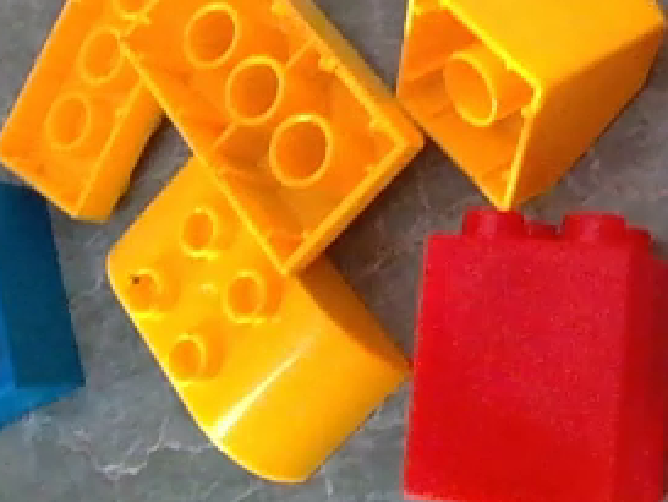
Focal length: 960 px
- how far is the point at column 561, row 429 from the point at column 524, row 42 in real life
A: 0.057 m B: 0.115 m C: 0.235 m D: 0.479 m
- A
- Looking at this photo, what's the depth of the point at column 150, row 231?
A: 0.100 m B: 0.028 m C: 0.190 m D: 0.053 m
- C
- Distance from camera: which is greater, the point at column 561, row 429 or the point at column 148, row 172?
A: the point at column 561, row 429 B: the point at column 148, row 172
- B
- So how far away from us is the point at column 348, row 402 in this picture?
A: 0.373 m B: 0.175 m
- B
